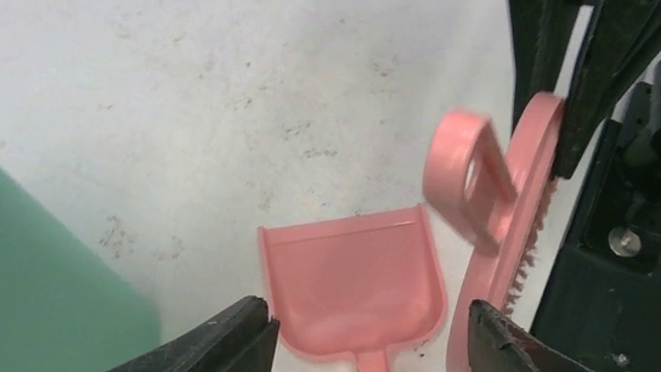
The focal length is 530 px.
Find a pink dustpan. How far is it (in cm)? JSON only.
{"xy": [354, 271], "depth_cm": 44.8}
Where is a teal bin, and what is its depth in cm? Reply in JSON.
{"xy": [6, 311], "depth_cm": 19.0}
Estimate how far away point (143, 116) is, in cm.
47.6
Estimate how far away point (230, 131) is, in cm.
47.9
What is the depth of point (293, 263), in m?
0.45
